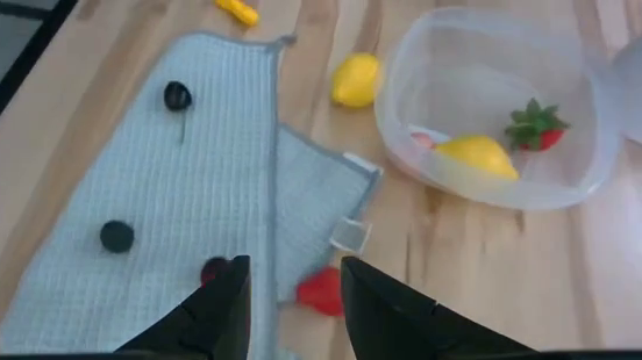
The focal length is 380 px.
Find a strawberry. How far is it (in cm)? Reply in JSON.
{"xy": [535, 123], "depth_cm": 28.6}
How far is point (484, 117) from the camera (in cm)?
32.9
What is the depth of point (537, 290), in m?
0.266
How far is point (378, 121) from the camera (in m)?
0.281
